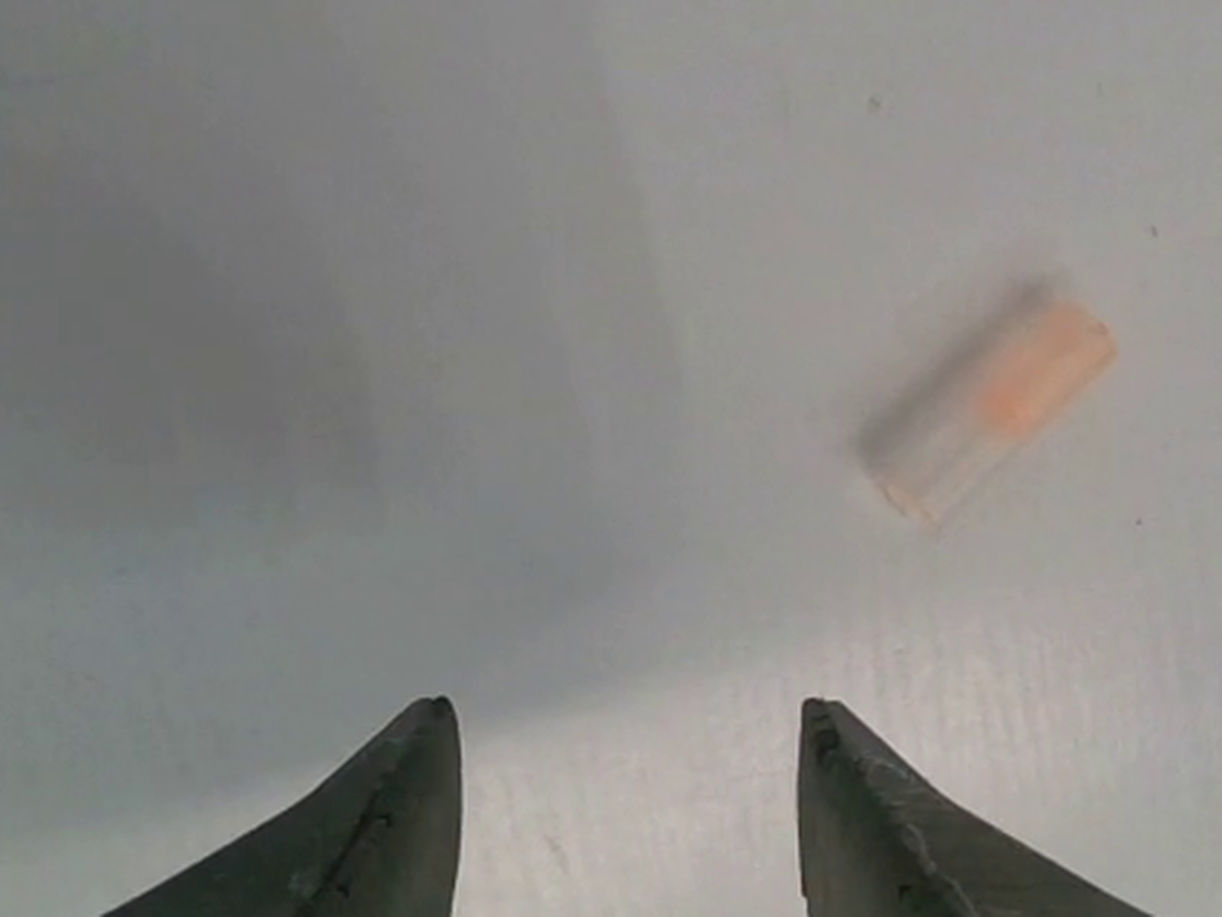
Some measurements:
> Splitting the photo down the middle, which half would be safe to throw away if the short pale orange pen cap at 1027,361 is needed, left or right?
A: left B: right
A
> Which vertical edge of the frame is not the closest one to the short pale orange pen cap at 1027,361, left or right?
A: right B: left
B
